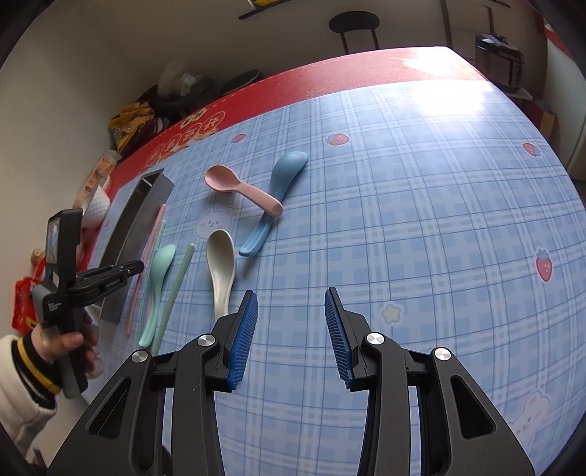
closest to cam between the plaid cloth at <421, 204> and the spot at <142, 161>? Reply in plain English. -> That's the plaid cloth at <421, 204>.
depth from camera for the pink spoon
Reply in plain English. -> The camera is 25.2cm from the pink spoon.
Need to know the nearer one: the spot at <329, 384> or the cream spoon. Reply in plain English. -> the spot at <329, 384>
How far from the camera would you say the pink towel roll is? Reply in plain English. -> I can't spot any pink towel roll.
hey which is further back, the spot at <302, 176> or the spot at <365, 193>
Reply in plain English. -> The farther one is the spot at <302, 176>.
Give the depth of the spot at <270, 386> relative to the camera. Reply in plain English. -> It's roughly 16.0cm from the lens.
